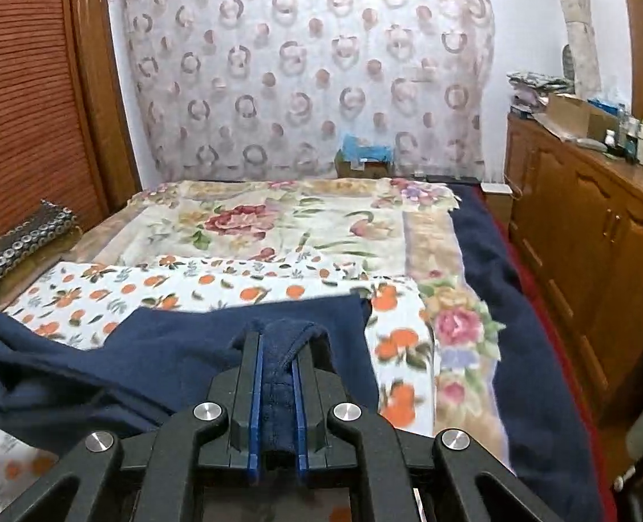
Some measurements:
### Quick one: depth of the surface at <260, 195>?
134.2 centimeters.

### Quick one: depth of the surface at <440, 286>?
78.8 centimeters.

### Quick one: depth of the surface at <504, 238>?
102.9 centimeters.

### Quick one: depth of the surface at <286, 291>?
39.2 centimeters.

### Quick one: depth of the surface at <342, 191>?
132.7 centimeters.

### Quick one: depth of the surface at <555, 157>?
130.6 centimeters.

